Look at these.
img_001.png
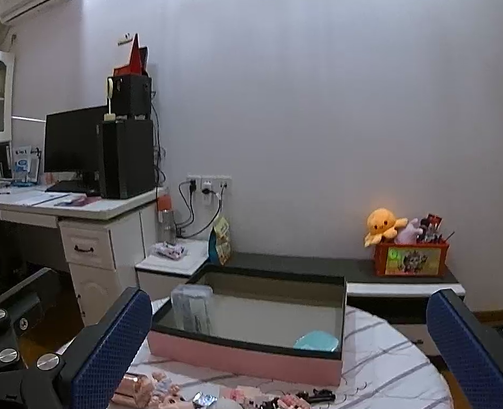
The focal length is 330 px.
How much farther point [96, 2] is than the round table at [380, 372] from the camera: 1.2 metres.
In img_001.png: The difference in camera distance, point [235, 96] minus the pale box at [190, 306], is 1.1 metres.
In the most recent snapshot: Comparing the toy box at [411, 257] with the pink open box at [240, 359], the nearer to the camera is the pink open box.
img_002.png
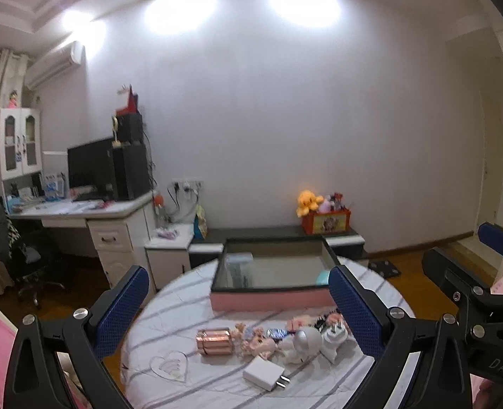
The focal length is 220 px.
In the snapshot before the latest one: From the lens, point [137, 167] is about 1.5 metres away.
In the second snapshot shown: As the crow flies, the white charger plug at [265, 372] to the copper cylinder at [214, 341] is 0.1 metres.
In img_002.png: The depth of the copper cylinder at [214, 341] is 0.3 metres.
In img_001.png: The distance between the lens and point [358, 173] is 1.5 metres.
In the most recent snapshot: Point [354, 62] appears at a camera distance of 1.3 metres.
